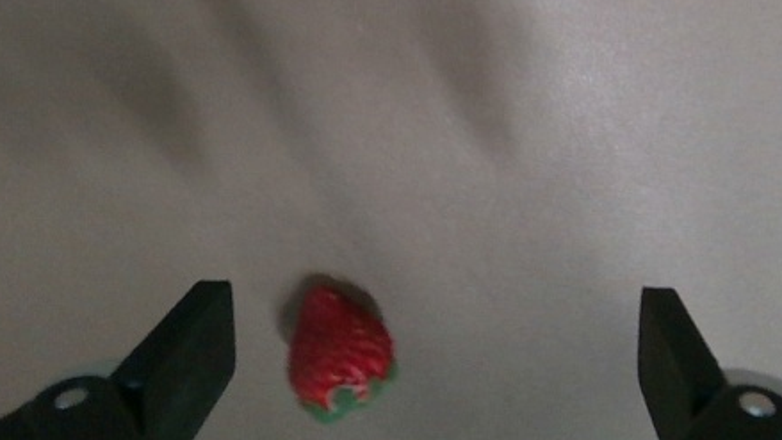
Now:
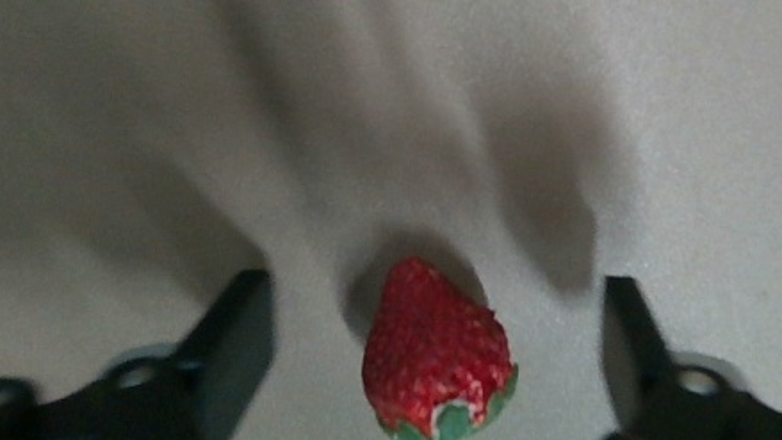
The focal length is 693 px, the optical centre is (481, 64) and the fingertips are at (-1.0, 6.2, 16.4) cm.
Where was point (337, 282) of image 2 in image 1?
[268, 309]
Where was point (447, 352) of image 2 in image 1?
[338, 353]
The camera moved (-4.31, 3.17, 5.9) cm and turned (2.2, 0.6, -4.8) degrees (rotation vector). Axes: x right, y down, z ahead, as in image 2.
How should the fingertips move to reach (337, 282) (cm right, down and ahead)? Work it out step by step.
In image 1: (268, 309)
Lens distortion: small
Corrected for the turn = (268, 309) rotated by (-2.2, -0.6, 4.8) degrees = (236, 321)
Parallax in x = 236 - 337 = -101 px
Pixels from centre = 236 - 481 = -245 px
Depth = (focal length * move right - pixels from centre * move ahead) / parallax = (693 * (-4.31) - (-245) * 5.9) / (-101) = (-2986.83 - (-1445.5)) / (-101) = -1541.33 / (-101) = 15.3 cm
Right of the camera = (x - centre x) * depth / focal length = (337 - 481) * 15.3 / 693 = -3.2 cm
Down from the camera = (y - centre y) * depth / focal length = (282 - 64) * 15.3 / 693 = 4.8 cm
Offset = (right, down, depth) - fingertips = (-3.2, 4.8, 15.3) - (-1.0, 6.2, 16.4) = (-2.2, -1.4, -1.1) cm
Is that point where the fingertips would close? maybe
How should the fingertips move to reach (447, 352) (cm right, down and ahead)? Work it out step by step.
In image 1: (338, 353)
Lens distortion: small
Corrected for the turn = (338, 353) rotated by (-2.2, -0.6, 4.8) degrees = (303, 372)
Parallax in x = 303 - 447 = -144 px
Pixels from centre = 303 - 481 = -178 px
Depth = (focal length * move right - pixels from centre * move ahead) / parallax = (693 * (-4.31) - (-178) * 5.9) / (-144) = (-2986.83 - (-1050.2)) / (-144) = -1936.63 / (-144) = 13.4 cm
Right of the camera = (x - centre x) * depth / focal length = (447 - 481) * 13.4 / 693 = -0.7 cm
Down from the camera = (y - centre y) * depth / focal length = (352 - 64) * 13.4 / 693 = 5.6 cm
Offset = (right, down, depth) - fingertips = (-0.7, 5.6, 13.4) - (-1.0, 6.2, 16.4) = (0.3, -0.6, -3.0) cm
Is that point where the fingertips would close? maybe
